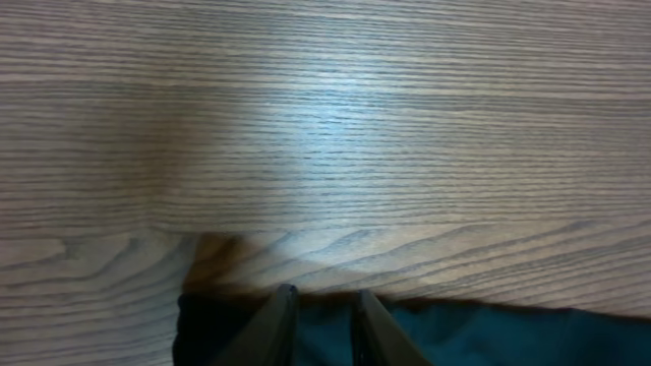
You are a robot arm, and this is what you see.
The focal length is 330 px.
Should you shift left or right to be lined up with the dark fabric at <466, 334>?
right

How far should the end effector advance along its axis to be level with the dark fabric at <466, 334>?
10.7 cm

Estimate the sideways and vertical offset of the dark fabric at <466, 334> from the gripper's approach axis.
10.9 cm right, 14.6 cm down

